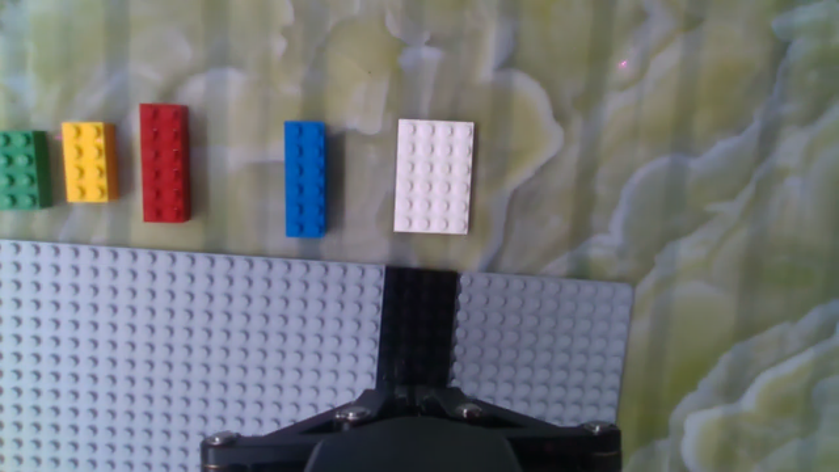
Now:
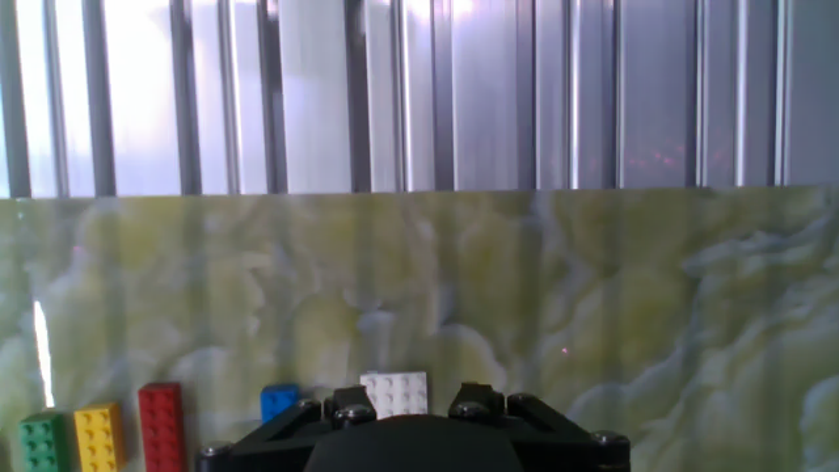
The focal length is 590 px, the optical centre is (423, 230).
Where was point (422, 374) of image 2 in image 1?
[470, 124]
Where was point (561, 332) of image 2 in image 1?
[630, 90]
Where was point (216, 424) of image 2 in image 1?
[229, 161]
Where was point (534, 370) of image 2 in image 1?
[594, 133]
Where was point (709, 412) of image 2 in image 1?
[781, 198]
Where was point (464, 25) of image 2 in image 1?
out of view
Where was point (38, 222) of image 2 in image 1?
out of view
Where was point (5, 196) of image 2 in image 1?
out of view
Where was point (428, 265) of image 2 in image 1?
out of view
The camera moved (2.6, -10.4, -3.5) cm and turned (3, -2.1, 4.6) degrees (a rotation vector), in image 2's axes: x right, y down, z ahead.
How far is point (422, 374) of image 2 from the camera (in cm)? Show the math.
Match in image 1: (470, 124)
Lens distortion: small
With the camera's turn undone = (470, 124) rotated by (-3, 2.1, -4.6) degrees = (484, 151)
Disparity in y = 151 - 374 = -223 px
Pixels from centre = 151 - 230 = -79 px
Depth = (focal length * move down - pixels from centre * move ahead) / disparity = (590 * (-10.4) - (-79) * (-3.5)) / (-223) = (-6136 - 276.5) / (-223) = -6412.5 / (-223) = 28.8 cm
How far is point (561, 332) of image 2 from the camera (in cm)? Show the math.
Match in image 1: (630, 90)
Lens distortion: small
With the camera's turn undone = (630, 90) rotated by (-3, 2.1, -4.6) degrees = (641, 104)
Disparity in y = 104 - 332 = -228 px
Pixels from centre = 104 - 230 = -126 px
Depth = (focal length * move down - pixels from centre * move ahead) / disparity = (590 * (-10.4) - (-126) * (-3.5)) / (-228) = (-6136 - 441) / (-228) = -6577 / (-228) = 28.8 cm
